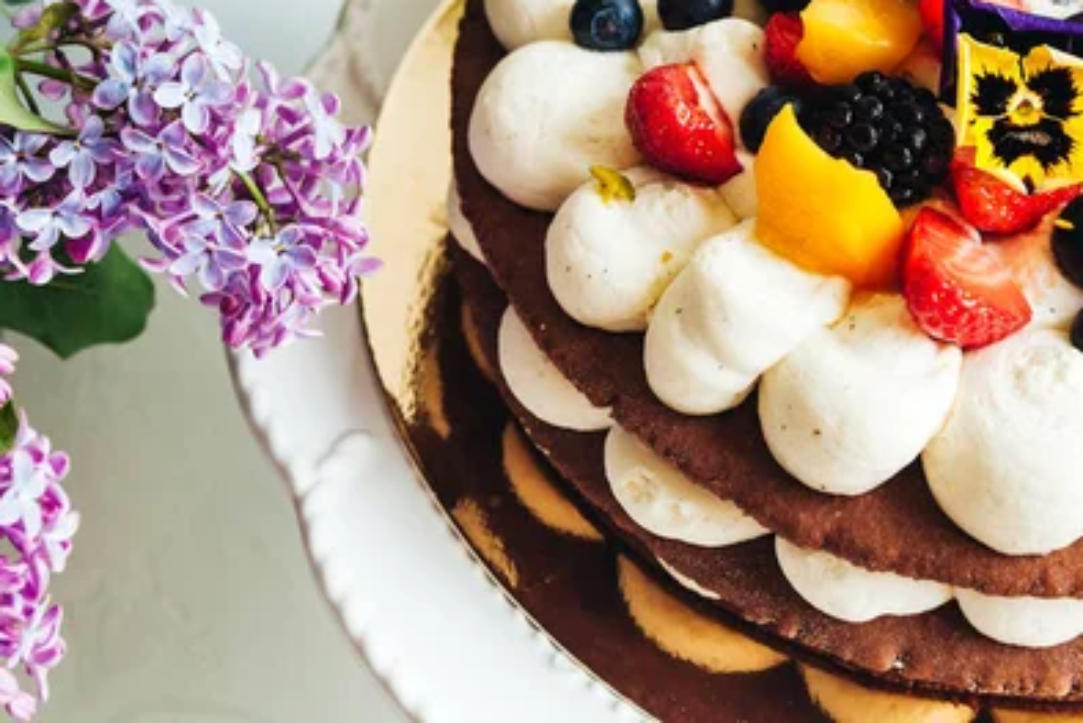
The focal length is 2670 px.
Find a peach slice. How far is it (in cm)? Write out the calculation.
Position in the image: (823, 210)
Edge pixels: (762, 141), (891, 281)
Span in the image = sqrt((891 - 762)**2 + (281 - 141)**2) = 190 px
Actual span ~ 3.3 cm
Depth = focal length * actual span / span in the image = 2670 * 3.3 / 190 = 46.4 cm
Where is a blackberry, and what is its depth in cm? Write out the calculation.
Position in the image: (886, 133)
Edge pixels: (812, 97), (949, 166)
Span in the image = sqrt((949 - 812)**2 + (166 - 97)**2) = 153 px
Actual span ~ 2.7 cm
Depth = focal length * actual span / span in the image = 2670 * 2.7 / 153 = 47.1 cm
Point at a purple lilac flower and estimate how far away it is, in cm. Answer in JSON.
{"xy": [166, 166], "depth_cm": 43.4}
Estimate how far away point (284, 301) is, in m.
0.448
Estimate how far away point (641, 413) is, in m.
0.487
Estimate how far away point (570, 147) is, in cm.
50.5
